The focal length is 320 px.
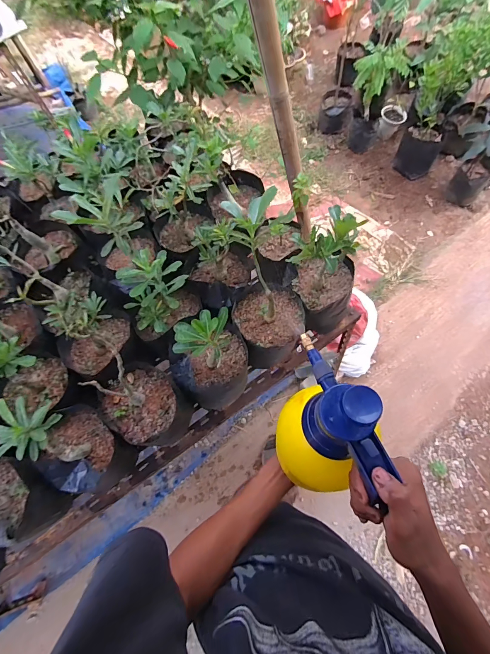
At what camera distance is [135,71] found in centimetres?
126.3

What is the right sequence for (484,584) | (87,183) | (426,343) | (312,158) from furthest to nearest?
(312,158) > (426,343) > (484,584) > (87,183)

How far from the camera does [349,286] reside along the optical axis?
0.87 metres

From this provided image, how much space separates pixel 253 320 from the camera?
845 millimetres

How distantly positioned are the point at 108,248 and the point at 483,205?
2115 millimetres

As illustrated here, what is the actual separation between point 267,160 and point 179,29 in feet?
3.45

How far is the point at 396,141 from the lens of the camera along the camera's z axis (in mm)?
2083

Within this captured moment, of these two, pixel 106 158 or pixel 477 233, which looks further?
pixel 477 233

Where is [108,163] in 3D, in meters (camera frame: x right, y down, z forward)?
(-0.377, -0.450, 0.883)

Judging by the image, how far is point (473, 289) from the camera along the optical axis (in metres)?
1.69

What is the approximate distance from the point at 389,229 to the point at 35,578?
2345 millimetres

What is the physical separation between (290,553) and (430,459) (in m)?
1.27

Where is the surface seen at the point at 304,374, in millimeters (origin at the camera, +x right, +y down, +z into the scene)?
(280, 225, 1518)

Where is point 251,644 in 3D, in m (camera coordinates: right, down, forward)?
(0.004, 0.230, 0.233)

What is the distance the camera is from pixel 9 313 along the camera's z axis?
887 millimetres

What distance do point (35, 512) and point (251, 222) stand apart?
782 mm

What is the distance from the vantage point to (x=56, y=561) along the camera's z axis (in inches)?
50.79

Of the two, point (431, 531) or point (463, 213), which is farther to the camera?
point (463, 213)

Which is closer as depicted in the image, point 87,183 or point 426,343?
point 87,183

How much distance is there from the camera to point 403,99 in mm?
1985

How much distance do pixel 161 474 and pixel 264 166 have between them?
6.120 ft

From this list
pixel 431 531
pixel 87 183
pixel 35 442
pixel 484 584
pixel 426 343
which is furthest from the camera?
pixel 426 343

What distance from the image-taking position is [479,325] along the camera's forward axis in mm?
1619
